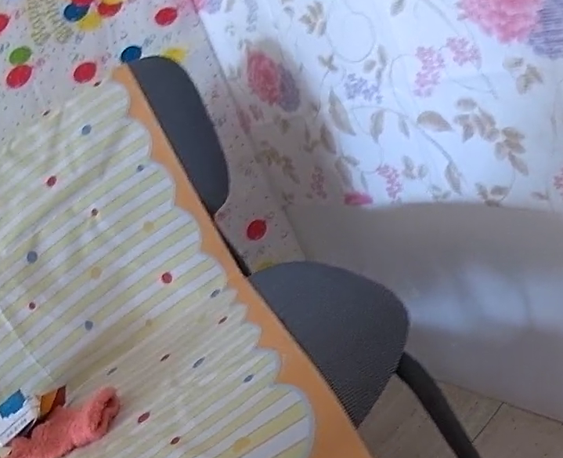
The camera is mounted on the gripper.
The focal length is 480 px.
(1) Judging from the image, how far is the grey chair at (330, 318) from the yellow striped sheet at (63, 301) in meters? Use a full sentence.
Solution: The Euclidean distance from the grey chair at (330, 318) to the yellow striped sheet at (63, 301) measures 0.383 metres.
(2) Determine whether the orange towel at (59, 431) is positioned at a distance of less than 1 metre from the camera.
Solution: yes
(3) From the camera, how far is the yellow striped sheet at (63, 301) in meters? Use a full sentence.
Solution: The distance between the lens and the yellow striped sheet at (63, 301) is 0.588 metres.
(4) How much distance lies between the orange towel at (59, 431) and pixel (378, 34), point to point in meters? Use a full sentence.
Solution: Between the orange towel at (59, 431) and pixel (378, 34), the distance is 0.613 metres.
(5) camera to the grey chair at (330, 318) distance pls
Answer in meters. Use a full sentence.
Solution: The grey chair at (330, 318) lies at roughly 0.396 metres from the camera.
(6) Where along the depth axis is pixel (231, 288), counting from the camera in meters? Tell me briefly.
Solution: From the lens, pixel (231, 288) is about 0.612 metres away.
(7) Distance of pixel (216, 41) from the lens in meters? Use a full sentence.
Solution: Relative to the camera, pixel (216, 41) sits at a depth of 0.941 metres.
